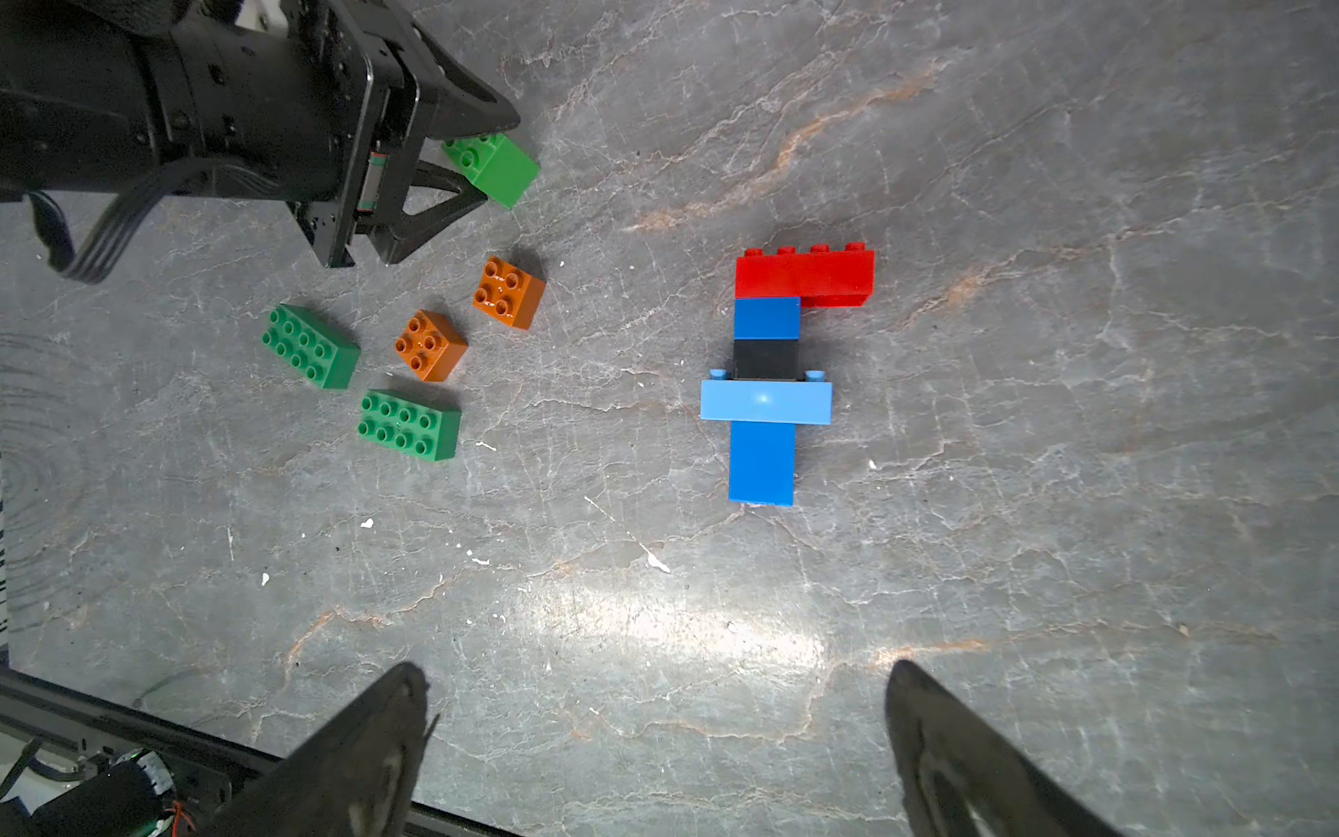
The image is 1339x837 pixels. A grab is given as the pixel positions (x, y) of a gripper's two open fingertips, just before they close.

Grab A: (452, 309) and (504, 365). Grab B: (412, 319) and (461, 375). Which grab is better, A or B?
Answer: B

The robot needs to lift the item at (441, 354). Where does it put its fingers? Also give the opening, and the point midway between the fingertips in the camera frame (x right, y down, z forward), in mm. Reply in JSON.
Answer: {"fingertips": [[410, 382], [463, 310]], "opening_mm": 62, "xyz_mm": [-148, -44, 316]}

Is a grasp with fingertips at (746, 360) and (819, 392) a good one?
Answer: No

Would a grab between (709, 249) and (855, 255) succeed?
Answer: No

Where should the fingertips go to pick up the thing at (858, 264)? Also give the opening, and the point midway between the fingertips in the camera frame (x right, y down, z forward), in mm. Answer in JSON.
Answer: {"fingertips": [[705, 351], [852, 396]], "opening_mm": 81, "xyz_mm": [65, -22, 254]}

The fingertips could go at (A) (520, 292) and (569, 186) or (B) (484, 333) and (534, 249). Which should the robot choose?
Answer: B

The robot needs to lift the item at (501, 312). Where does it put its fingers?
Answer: [[495, 339], [528, 247]]

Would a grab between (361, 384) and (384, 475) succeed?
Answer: No

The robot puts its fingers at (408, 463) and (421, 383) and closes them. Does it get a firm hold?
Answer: Yes

